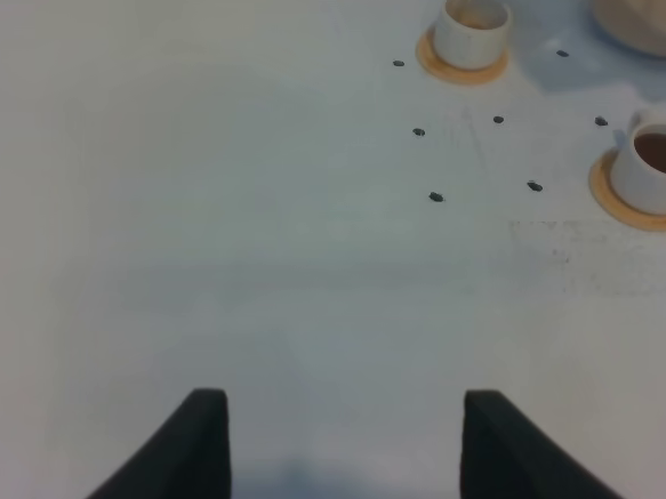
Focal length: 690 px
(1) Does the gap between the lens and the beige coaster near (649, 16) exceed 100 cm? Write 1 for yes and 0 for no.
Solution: 0
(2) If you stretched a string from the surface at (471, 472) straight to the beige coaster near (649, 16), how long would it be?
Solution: 51.6 cm
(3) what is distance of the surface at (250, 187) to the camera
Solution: 41.2 cm
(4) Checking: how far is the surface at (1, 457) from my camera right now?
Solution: 30.5 cm
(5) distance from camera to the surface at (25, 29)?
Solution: 50.0 cm
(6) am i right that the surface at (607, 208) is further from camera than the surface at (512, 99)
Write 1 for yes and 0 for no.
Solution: 0
